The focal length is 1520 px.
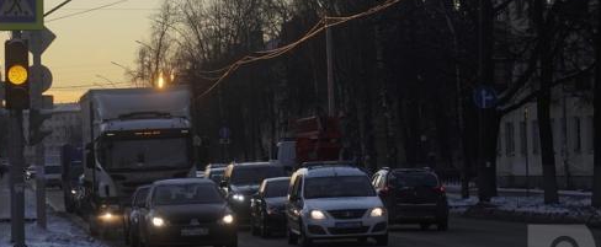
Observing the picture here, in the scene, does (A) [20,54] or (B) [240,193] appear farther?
(B) [240,193]

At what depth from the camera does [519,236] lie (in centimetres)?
3270

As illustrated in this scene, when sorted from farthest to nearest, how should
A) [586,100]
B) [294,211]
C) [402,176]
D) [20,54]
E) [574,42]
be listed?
[586,100] → [574,42] → [402,176] → [294,211] → [20,54]

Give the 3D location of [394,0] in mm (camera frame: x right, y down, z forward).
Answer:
(3260, -4261, 52559)

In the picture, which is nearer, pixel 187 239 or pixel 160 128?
pixel 187 239

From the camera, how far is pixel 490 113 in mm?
49189

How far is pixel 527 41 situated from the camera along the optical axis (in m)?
45.7

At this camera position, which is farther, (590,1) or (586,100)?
(586,100)

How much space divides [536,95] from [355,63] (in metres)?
18.9

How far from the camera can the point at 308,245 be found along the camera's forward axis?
30.4m

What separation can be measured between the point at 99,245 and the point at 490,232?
904 centimetres

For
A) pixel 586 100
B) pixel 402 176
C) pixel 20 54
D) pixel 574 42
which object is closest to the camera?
pixel 20 54

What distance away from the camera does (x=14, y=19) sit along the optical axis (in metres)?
26.0

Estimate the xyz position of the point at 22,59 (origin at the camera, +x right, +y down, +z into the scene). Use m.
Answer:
(-4.61, -1.06, 25.28)

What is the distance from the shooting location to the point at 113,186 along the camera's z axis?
3777cm

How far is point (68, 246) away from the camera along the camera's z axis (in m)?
31.0

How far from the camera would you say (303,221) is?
98.9ft

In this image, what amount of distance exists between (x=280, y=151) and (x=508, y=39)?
68.9 feet

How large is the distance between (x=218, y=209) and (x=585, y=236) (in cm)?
729

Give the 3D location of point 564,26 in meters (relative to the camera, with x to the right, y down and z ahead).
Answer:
(7.40, -2.73, 42.56)

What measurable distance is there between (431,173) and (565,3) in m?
8.59

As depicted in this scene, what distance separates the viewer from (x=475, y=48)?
166ft

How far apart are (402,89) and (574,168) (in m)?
17.3
